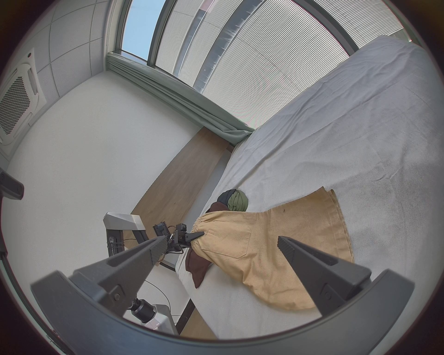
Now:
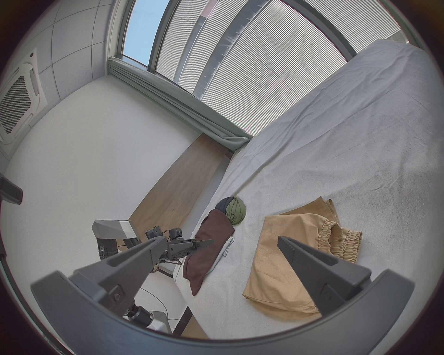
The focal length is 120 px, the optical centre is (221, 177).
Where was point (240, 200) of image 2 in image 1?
[242, 192]
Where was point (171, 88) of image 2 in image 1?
[172, 82]
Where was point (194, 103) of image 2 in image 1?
[195, 97]
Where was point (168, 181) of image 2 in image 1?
[169, 174]
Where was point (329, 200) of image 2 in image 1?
[331, 190]
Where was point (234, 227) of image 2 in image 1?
hidden
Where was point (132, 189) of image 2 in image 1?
[133, 184]
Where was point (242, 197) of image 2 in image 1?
[244, 190]
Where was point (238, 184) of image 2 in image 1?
[240, 177]
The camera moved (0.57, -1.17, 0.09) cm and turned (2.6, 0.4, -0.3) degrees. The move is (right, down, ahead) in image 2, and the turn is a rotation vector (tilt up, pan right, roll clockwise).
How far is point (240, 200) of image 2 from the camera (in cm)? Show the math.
Same point in image 1: (242, 192)
Lens distortion: small
Corrected for the turn = (242, 192) rotated by (-2.6, -0.4, 0.3) degrees = (241, 198)
Disparity in y = 198 - 200 = -2 px, too small to triangulate
Estimated depth ≈ 62.4 cm
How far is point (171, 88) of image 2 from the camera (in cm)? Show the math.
Same point in image 1: (172, 82)
Lens distortion: too large to triangulate
Estimated depth ≈ 110.4 cm
